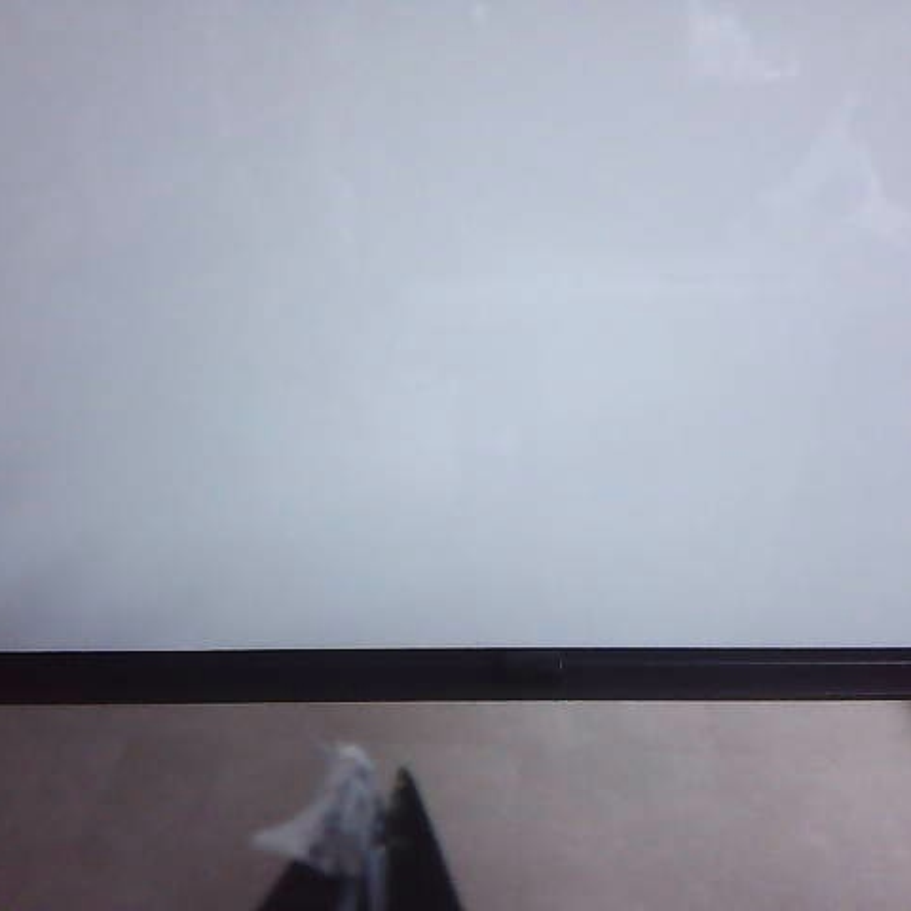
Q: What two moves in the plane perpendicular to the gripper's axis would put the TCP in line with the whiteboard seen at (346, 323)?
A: 1.9 in to the left, 2.4 in down
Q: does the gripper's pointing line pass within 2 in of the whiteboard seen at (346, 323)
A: no
